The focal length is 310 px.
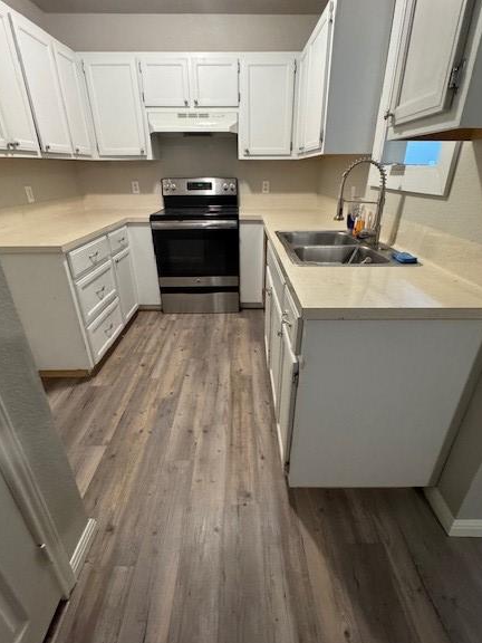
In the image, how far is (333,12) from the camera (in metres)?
1.62

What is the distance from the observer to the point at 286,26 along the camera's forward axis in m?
2.71

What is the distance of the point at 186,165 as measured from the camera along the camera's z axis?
10.3 feet

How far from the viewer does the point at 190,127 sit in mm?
2651

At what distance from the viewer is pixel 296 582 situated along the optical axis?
1065 millimetres

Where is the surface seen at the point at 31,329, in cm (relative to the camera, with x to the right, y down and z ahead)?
(-132, 5, 196)

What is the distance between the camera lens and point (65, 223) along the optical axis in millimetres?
2411

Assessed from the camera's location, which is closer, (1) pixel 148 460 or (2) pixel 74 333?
(1) pixel 148 460

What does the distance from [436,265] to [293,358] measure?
78 cm

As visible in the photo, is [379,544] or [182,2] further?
[182,2]

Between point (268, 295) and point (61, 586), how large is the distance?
5.17 feet

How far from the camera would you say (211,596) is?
1.03 meters

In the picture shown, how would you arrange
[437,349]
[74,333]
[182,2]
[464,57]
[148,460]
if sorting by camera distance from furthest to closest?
[182,2] → [74,333] → [148,460] → [437,349] → [464,57]

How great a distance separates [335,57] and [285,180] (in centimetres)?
152

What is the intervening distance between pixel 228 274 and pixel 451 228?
1.93 metres

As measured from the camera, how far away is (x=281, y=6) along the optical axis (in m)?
2.54

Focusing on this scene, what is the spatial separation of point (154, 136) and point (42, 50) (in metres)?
0.93

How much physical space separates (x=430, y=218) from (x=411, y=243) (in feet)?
0.53

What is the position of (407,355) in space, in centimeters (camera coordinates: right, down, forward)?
(55, 11, 101)

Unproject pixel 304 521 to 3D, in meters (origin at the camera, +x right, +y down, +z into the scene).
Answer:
(0.26, 0.81, 1.25)

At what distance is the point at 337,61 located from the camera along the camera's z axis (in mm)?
1695

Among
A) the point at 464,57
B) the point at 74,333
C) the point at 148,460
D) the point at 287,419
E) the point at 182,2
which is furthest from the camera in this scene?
the point at 182,2

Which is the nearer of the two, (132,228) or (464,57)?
(464,57)
